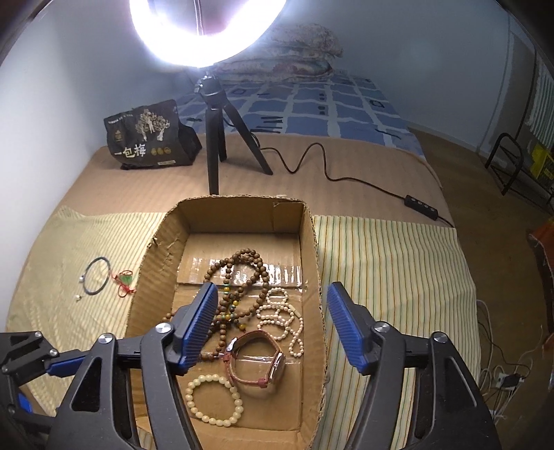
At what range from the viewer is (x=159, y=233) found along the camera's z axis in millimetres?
220

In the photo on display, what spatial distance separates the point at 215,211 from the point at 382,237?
22.7 centimetres

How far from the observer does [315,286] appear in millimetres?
187

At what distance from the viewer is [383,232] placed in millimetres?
276

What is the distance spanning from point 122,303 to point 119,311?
0.49 inches

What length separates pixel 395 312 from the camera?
0.20 meters

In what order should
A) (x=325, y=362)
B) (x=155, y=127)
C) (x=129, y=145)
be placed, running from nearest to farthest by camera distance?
1. (x=325, y=362)
2. (x=155, y=127)
3. (x=129, y=145)

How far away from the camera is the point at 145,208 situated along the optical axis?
339 mm

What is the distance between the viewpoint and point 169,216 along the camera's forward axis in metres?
0.24

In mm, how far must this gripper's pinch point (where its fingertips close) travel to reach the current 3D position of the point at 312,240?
91

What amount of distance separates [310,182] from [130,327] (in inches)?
13.01

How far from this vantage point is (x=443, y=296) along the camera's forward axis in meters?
0.20

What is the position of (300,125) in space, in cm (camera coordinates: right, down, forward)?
(7.4, -28.1, 51.9)

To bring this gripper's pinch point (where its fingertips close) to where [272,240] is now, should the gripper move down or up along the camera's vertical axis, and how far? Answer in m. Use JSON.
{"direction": "up", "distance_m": 0.023}

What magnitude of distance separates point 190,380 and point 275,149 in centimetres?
41.7

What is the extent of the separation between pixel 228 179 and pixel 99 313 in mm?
315

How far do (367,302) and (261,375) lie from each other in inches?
5.56

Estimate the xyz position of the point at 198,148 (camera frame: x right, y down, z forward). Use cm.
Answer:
(-16.4, -18.0, 42.6)

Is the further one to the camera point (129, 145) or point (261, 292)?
point (129, 145)

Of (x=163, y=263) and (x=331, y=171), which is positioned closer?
(x=163, y=263)

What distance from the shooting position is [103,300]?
22.8cm

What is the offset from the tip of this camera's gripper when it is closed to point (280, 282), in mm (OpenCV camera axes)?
(8, 23, 108)

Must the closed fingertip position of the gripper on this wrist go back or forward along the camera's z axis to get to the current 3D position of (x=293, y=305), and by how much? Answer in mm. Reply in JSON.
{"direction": "forward", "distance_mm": 92}

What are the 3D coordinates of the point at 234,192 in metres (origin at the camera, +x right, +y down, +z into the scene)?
(-0.063, -0.063, 0.351)

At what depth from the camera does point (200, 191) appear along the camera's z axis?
1.166ft

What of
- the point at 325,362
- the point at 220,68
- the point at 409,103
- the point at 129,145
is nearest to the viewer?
the point at 325,362

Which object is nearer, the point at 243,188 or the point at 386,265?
the point at 386,265
